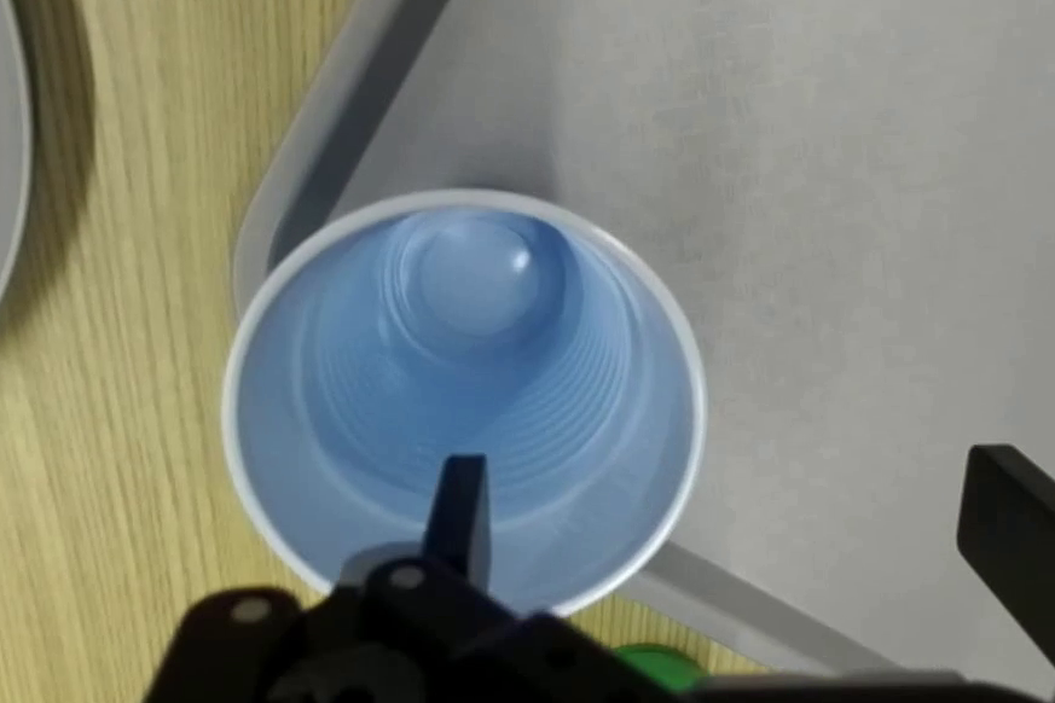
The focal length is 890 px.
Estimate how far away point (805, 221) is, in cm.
28.1
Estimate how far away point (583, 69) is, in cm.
25.9
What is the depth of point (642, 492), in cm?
19.2
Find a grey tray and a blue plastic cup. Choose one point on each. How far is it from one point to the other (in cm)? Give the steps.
Grey tray: pixel (952, 170), depth ~ 27.7 cm
Blue plastic cup: pixel (463, 327), depth ~ 28.7 cm
Gap in the image plane ~ 16.1 cm
Depth gap = 28.7 - 27.7 = 1.0 cm
Total distance = sqrt(gap in the image plane**2 + depth gap**2) = sqrt(16.1**2 + 1.0**2) = 16.1 cm
